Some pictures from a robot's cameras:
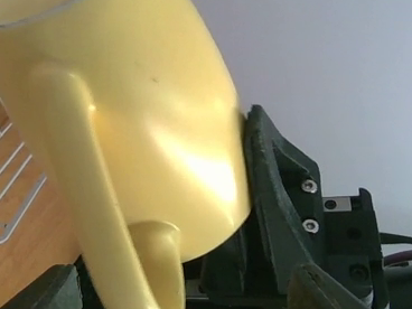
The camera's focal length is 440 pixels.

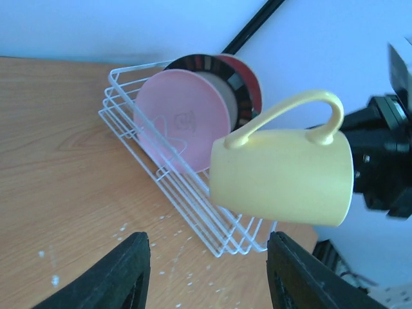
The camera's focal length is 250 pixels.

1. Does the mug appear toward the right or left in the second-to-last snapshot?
left
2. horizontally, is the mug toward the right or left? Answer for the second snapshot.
right
